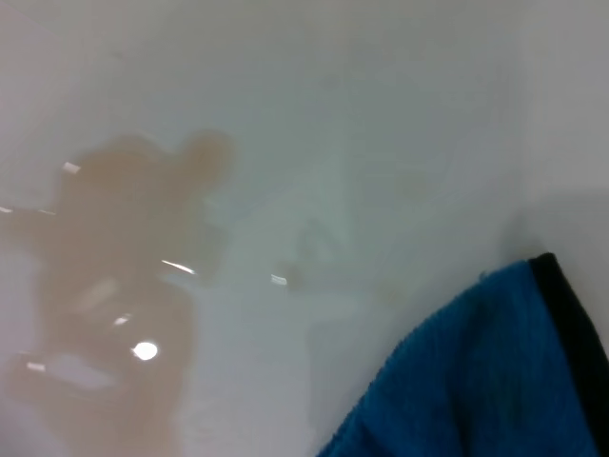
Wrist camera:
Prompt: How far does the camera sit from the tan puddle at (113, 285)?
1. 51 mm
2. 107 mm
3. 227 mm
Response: 3

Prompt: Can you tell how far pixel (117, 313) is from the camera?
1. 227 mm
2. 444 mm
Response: 1

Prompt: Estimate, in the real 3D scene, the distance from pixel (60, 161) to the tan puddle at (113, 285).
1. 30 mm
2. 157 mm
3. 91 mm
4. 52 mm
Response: 4

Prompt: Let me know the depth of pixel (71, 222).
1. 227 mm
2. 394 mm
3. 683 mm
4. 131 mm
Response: 1

